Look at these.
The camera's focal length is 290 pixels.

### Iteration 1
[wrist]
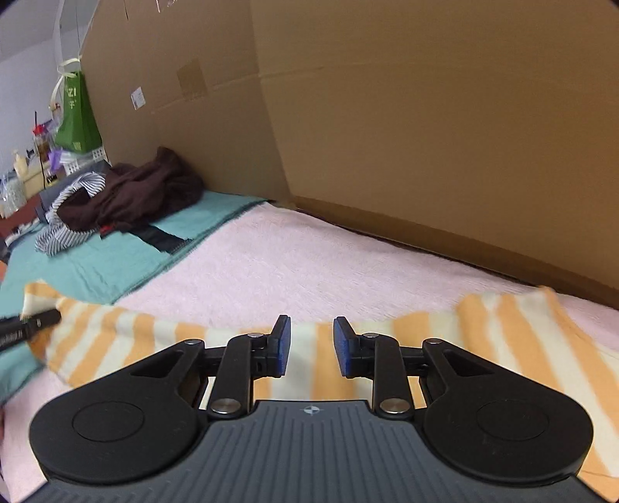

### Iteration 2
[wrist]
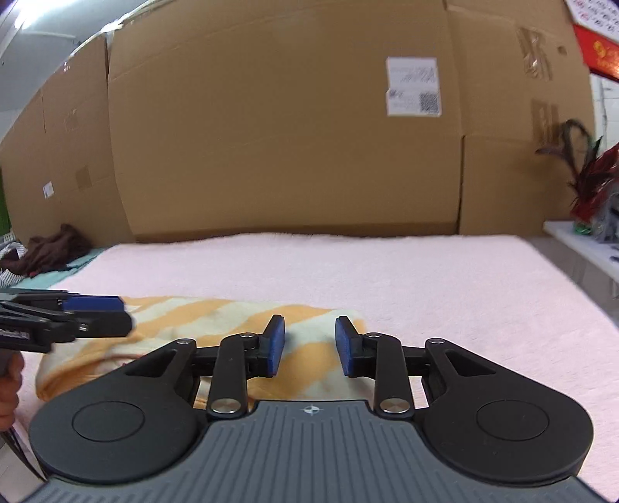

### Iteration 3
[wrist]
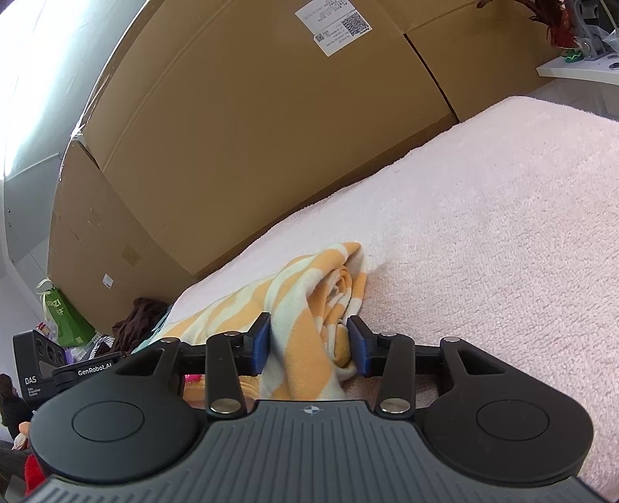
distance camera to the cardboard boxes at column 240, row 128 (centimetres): 40.5
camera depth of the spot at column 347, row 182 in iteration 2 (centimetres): 41.2
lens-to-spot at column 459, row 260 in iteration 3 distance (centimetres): 15.0
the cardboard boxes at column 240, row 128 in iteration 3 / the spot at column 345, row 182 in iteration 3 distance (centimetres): 18.4
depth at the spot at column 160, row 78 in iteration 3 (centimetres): 36.9
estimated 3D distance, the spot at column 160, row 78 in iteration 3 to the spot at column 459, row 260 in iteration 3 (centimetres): 50.5
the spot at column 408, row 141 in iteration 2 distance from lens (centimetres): 37.4
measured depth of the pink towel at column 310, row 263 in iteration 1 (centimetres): 23.1
